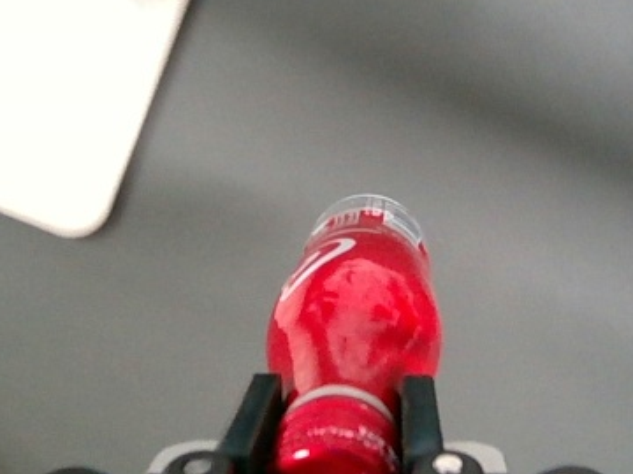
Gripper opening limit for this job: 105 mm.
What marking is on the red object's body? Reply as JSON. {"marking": "curved stroke", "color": "white"}
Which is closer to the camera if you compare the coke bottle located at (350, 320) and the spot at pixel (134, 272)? The coke bottle located at (350, 320).
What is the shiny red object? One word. Bottle
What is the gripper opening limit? The gripper opening limit is 105 mm.
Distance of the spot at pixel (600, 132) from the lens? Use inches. 21.6 in.
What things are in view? A red bottle held between black gripper fingers and a white flat object with a rounded corner, over a grey surface.
